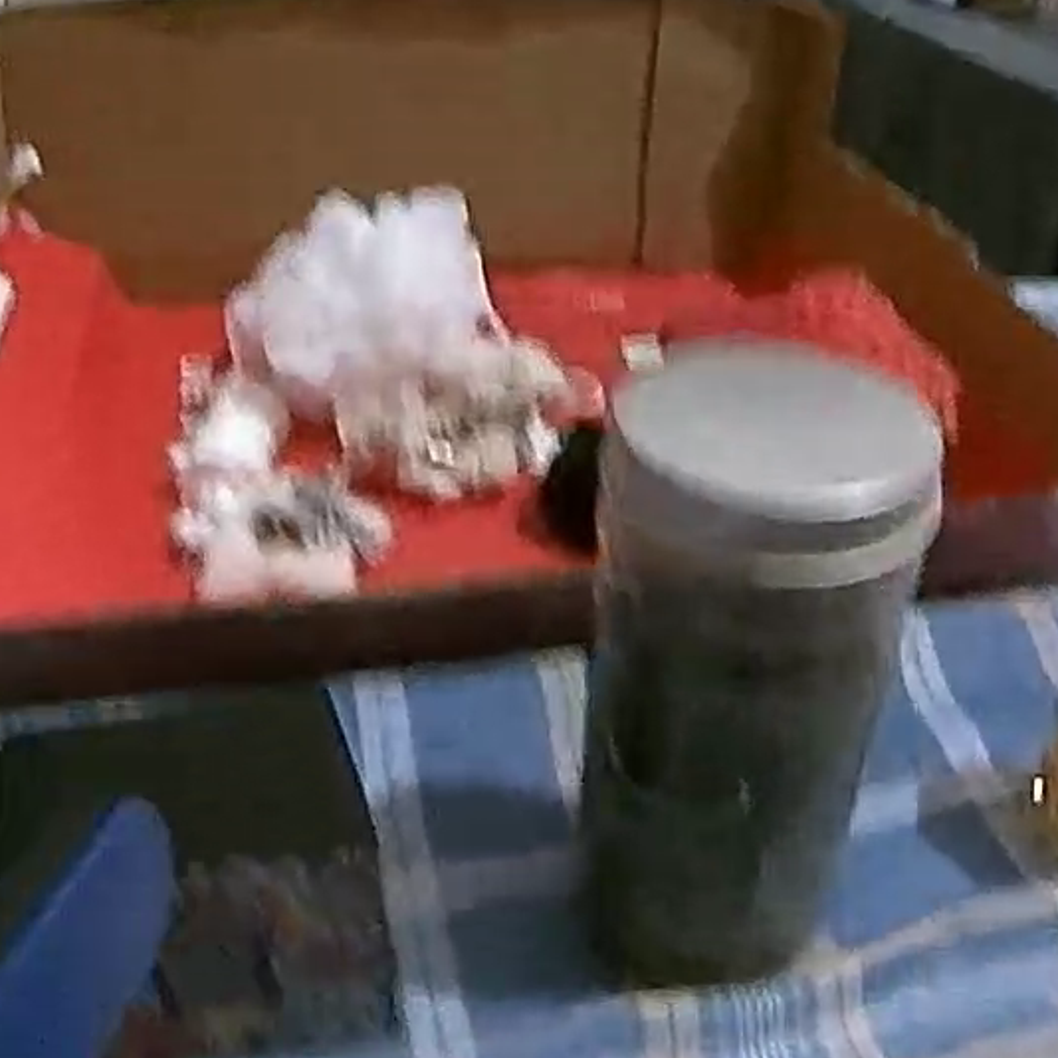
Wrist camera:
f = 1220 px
For the tall dark jar to get to the cardboard box at (985, 357), it must be dragged across the image to the right.
The side of the image the black box at (250, 896) must move toward to reach the tall dark jar is the right.
For the tall dark jar versus the black box at (250, 896) in the camera frame, the vertical direction is up.
The depth of the cardboard box at (985, 357) relative to the tall dark jar, from the camera's perspective: farther.
Relative to the black box at (250, 896), the cardboard box at (985, 357) in camera depth is farther.
